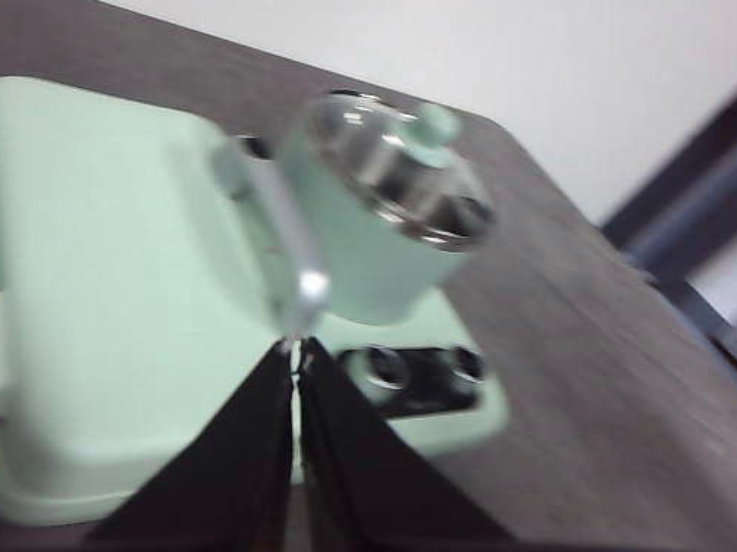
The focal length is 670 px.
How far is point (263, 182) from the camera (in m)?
0.394
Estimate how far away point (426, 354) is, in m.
0.464
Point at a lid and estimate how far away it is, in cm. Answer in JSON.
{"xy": [391, 154], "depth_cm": 44.8}
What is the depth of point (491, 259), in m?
0.770
